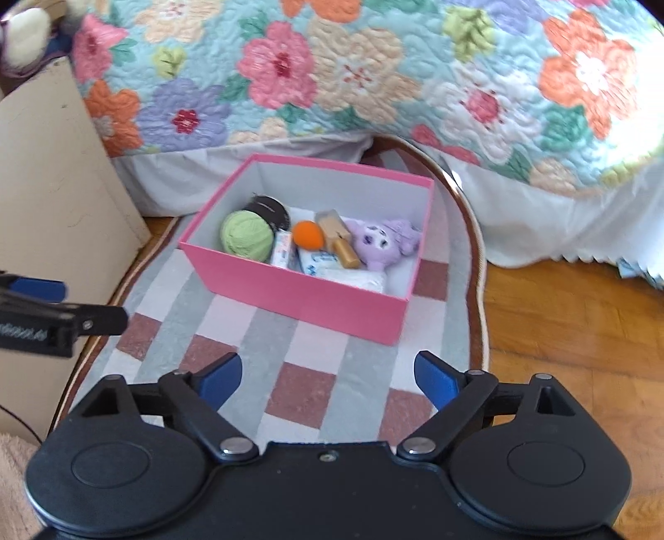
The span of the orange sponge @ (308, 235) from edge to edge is 4.4 centimetres.
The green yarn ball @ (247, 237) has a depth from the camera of 40.5 centimetres.
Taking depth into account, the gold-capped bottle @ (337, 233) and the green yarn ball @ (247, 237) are 12.2 centimetres apart.
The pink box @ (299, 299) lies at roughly 35.3 centimetres from the camera.
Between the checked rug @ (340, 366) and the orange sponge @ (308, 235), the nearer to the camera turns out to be the checked rug.
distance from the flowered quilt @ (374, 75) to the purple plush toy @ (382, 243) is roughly 22.7 centimetres
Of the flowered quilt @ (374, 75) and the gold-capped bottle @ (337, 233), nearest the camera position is the flowered quilt.
